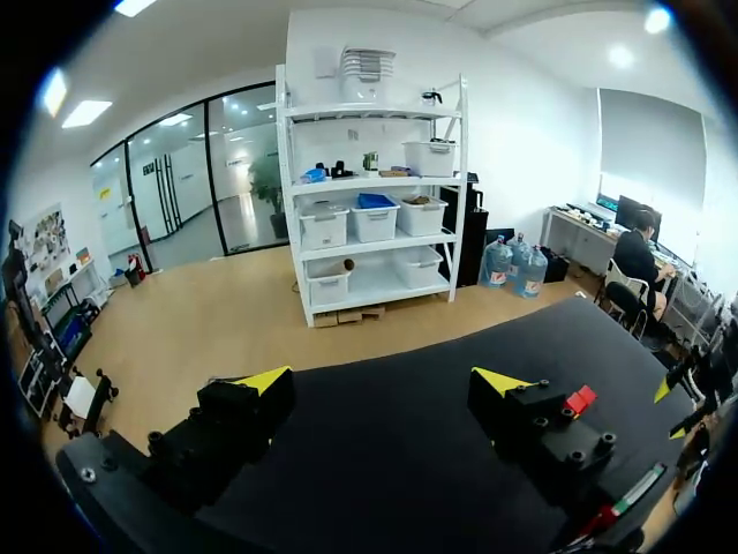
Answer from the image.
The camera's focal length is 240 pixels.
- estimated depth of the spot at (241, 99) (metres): 1.80
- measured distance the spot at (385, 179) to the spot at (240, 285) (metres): 1.74
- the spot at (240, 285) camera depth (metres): 2.12
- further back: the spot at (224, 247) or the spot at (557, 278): spot at (224, 247)
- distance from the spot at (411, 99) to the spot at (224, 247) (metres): 2.70
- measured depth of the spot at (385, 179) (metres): 1.33
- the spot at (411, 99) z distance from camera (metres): 1.36
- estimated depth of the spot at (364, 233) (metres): 1.47
